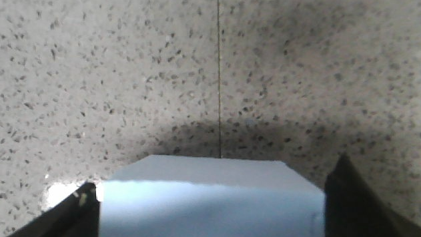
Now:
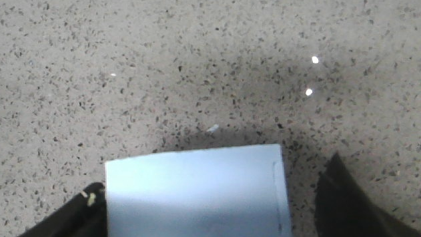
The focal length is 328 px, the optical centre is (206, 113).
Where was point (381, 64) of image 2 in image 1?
[68, 15]
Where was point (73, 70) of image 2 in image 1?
out of view
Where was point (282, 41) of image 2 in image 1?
out of view
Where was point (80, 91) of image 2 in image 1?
out of view
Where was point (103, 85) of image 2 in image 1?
out of view
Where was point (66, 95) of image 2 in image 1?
out of view
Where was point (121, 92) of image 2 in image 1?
out of view
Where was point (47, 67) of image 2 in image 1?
out of view
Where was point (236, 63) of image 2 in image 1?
out of view
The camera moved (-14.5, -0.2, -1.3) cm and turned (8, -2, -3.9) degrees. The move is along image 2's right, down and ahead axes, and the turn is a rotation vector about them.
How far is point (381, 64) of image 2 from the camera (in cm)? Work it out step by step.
Same point in image 1: (68, 15)
Lens distortion: small
Corrected for the turn = (68, 15) rotated by (-8, 2, 3.9) degrees = (91, 56)
Disparity in x = 91 - 381 = -290 px
Pixels from centre = 91 - 206 = -115 px
Depth = (focal length * move right - pixels from centre * move ahead) / disparity = (328 * (-14.5) - (-115) * (-1.3)) / (-290) = (-4756 - 149.5) / (-290) = -4905.5 / (-290) = 16.9 cm
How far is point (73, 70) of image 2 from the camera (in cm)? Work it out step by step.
Same point in image 1: out of view, so can't triangulate
Estimated depth ≈ 18.0 cm
